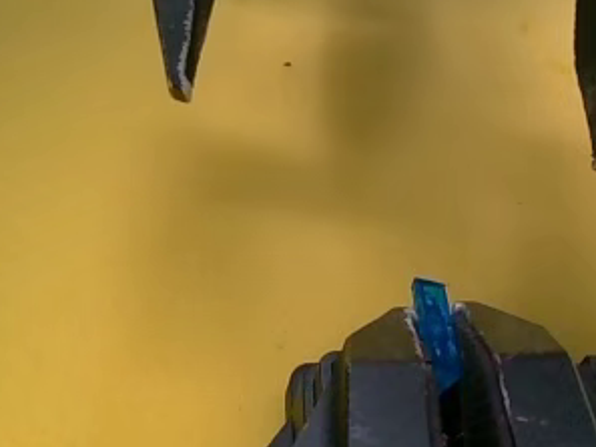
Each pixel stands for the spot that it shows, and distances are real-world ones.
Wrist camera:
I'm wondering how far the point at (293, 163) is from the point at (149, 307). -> 48mm
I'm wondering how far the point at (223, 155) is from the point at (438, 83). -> 60mm
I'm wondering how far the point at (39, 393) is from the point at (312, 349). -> 49mm
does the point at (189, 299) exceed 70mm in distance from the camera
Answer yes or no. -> yes
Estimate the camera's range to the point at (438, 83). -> 198mm
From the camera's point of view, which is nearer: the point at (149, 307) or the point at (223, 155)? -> the point at (149, 307)
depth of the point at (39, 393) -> 138mm
